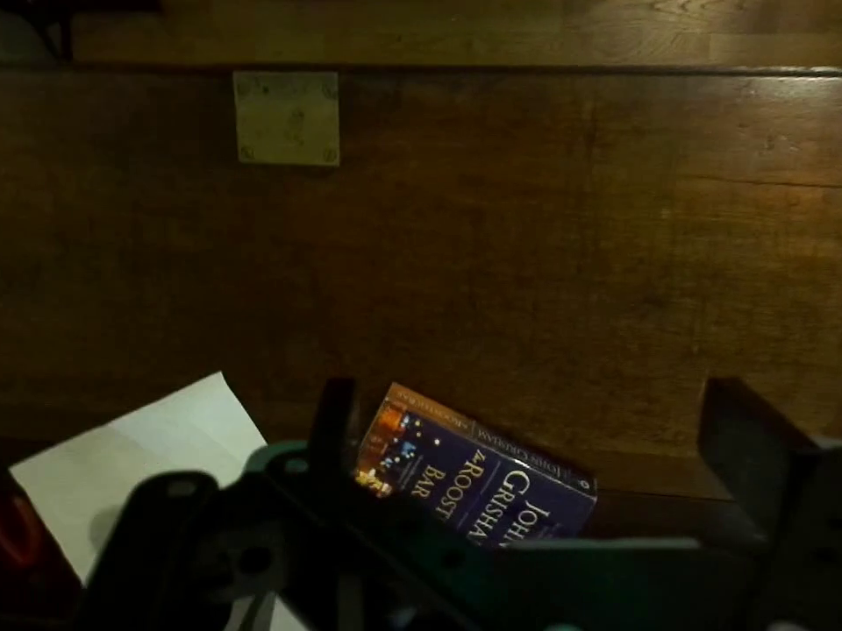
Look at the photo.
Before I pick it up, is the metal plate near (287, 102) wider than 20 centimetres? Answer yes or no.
no
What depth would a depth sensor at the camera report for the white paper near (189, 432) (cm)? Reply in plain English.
The estimated depth of the white paper near (189, 432) from the camera is 57.7 centimetres.
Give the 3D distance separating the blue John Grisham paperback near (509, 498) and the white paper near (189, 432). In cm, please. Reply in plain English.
The distance of the blue John Grisham paperback near (509, 498) from the white paper near (189, 432) is about 28.8 centimetres.
